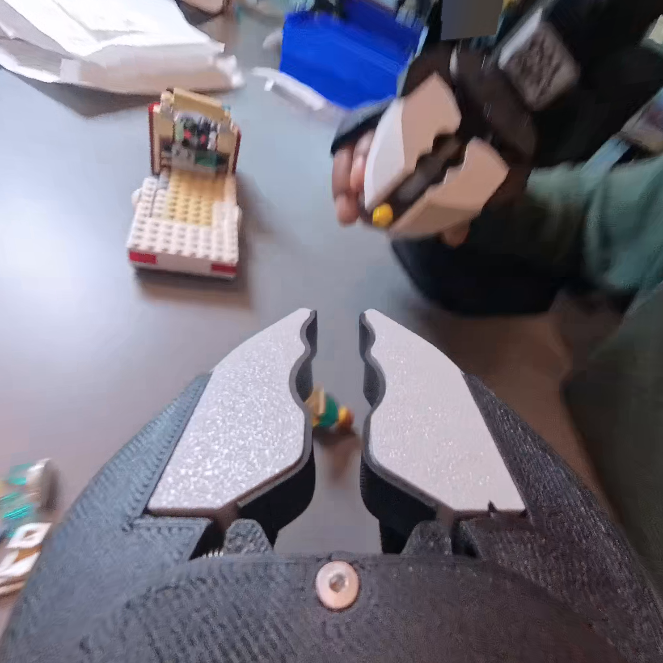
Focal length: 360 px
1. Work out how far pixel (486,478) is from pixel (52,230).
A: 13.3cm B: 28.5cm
B
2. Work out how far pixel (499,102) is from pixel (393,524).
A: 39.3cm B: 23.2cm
B
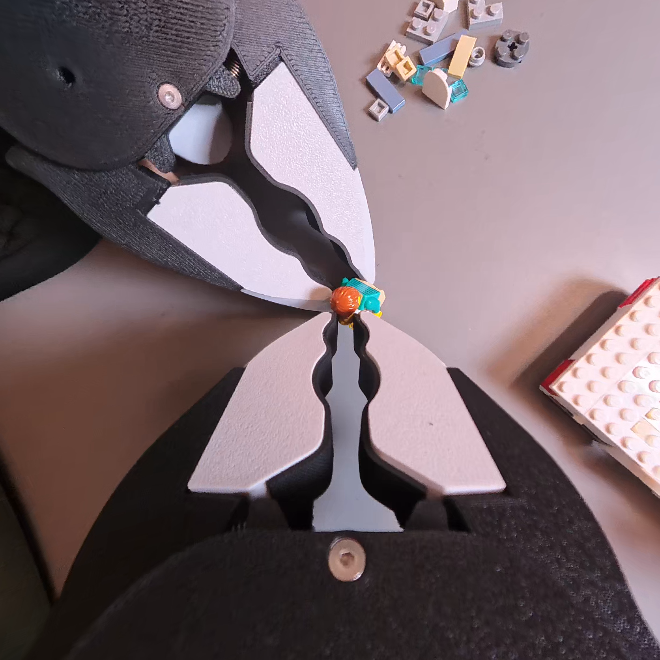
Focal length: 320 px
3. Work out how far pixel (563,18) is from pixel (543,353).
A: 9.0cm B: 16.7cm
B
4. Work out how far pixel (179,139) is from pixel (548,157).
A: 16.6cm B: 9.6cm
A
